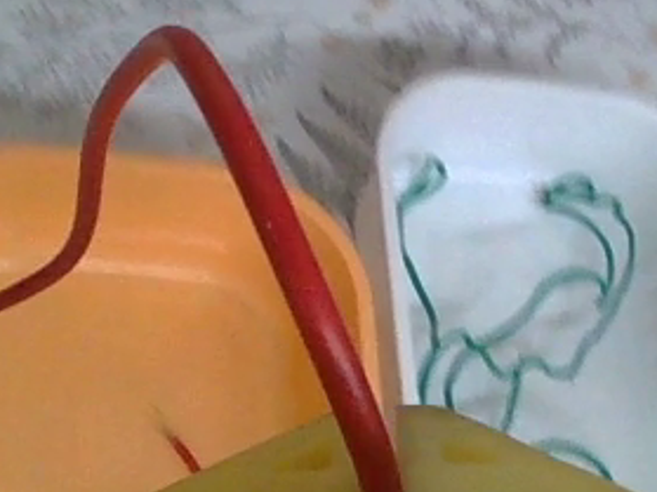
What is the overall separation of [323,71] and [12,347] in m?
0.19

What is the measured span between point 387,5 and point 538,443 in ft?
0.73

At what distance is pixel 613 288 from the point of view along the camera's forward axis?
0.42 meters

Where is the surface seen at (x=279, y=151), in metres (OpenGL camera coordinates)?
(-0.022, 0.042, -0.404)

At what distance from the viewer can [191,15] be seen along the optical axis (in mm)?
420

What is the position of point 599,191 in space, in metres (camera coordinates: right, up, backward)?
(0.128, 0.026, -0.427)

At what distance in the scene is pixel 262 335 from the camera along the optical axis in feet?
1.18

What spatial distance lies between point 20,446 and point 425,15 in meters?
0.28

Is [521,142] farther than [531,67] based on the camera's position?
No

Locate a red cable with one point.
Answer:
(229, 147)

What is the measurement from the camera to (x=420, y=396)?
14.44 inches

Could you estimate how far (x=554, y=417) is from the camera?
15.21 inches

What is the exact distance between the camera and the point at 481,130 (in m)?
0.39

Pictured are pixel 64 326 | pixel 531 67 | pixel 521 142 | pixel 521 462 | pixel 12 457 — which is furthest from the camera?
pixel 531 67

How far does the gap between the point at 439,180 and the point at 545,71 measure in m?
0.12

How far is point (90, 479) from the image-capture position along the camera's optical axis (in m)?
0.33

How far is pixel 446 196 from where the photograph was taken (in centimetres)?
41.0

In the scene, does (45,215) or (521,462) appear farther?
(45,215)
